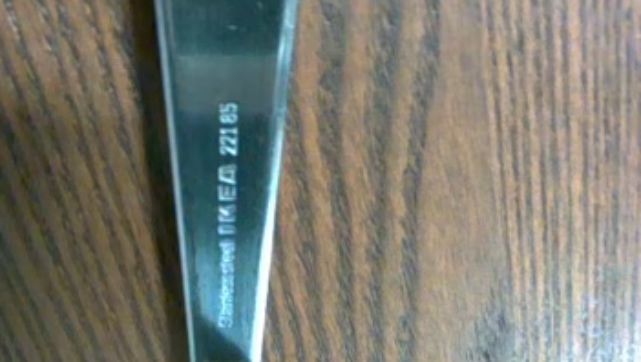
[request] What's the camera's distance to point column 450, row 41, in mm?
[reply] approx. 77 mm
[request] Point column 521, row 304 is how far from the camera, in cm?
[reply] approx. 9.3 cm
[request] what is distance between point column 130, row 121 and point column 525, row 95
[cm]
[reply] approx. 5.0 cm
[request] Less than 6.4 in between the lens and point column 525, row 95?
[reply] yes
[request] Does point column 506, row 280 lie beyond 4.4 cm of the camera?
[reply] yes
